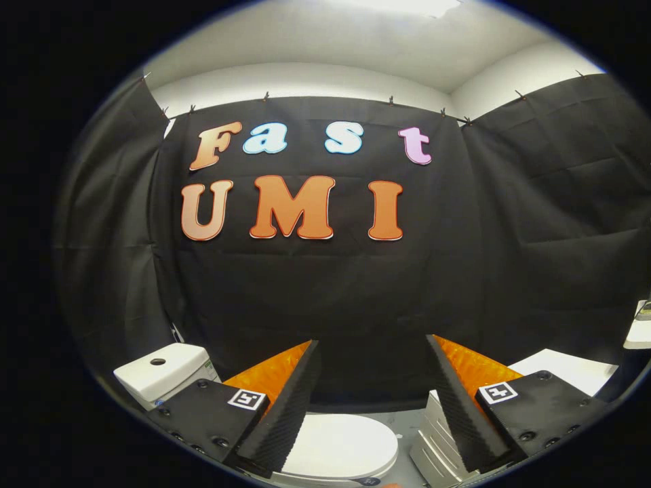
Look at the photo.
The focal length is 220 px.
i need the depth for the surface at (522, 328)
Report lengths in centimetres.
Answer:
78.9 centimetres from the camera.
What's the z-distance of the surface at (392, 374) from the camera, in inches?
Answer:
Roughly 38.9 inches.
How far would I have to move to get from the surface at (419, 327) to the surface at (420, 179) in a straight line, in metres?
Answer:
My estimate is 0.997 metres.
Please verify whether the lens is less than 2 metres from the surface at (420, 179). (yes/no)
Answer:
Yes.
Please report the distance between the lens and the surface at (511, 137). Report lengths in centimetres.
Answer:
About 101.3 centimetres from the camera.
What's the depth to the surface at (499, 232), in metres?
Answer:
Depth: 1.061 metres.
